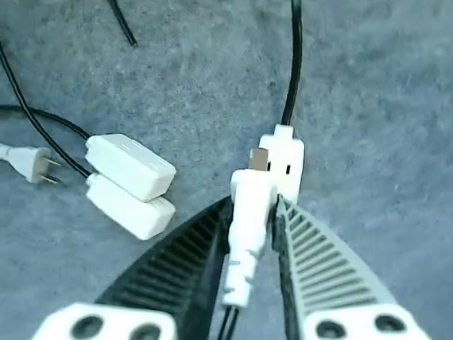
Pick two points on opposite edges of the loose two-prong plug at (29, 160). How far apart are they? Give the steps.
Physical size ≈ 2.3 cm
Edges: (28, 181), (31, 147)
Size in the image = sqrt((31 - 28)^2 + (181 - 147)^2) = 34 px
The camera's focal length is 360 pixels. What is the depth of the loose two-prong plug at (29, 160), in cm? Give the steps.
Depth = focal length * physical size / size in the image = 360 * 2.3 / 34 = 24.4 cm
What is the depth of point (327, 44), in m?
0.225
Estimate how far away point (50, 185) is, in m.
0.243
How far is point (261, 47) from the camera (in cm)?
22.7
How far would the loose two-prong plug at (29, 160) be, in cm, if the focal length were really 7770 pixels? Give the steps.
Depth = focal length * physical size / size in the image = 7770 * 2.3 / 34 = 525.6 cm
